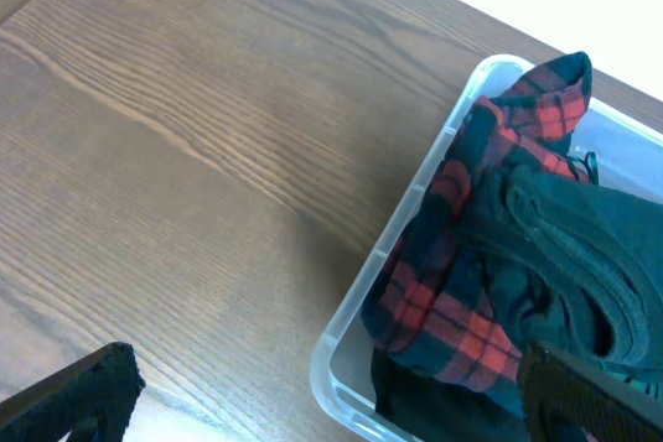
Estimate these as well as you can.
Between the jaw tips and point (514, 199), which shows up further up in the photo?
point (514, 199)

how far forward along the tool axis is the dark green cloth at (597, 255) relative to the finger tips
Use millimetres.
about 111 millimetres

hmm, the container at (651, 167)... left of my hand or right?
right

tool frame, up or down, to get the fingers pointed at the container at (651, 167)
down

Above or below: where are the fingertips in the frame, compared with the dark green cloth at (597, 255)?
below

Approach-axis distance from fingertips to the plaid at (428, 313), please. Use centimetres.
about 12.0 centimetres

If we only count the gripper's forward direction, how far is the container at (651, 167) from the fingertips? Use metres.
about 0.212 metres

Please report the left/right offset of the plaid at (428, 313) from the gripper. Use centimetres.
right by 6.6 centimetres

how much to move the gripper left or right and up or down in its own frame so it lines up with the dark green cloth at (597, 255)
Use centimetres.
right by 14.8 centimetres / down by 3.7 centimetres

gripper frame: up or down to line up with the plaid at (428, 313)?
down

